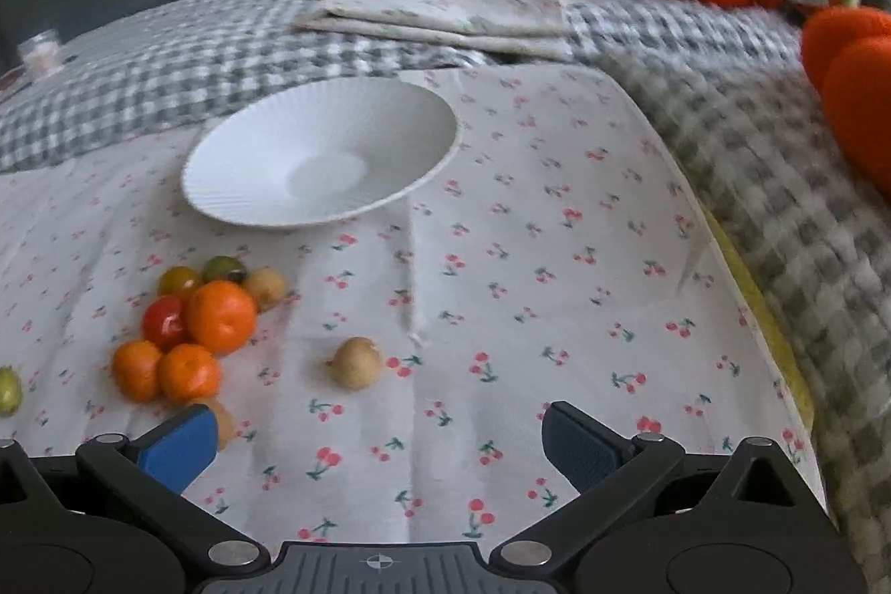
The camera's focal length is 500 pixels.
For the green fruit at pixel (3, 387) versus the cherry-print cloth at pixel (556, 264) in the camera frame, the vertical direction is down.
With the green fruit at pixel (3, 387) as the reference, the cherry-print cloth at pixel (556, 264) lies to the right in the picture.
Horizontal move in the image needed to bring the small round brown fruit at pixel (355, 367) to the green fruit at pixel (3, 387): left.
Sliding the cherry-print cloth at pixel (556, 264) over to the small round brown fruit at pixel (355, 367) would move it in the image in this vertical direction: down.
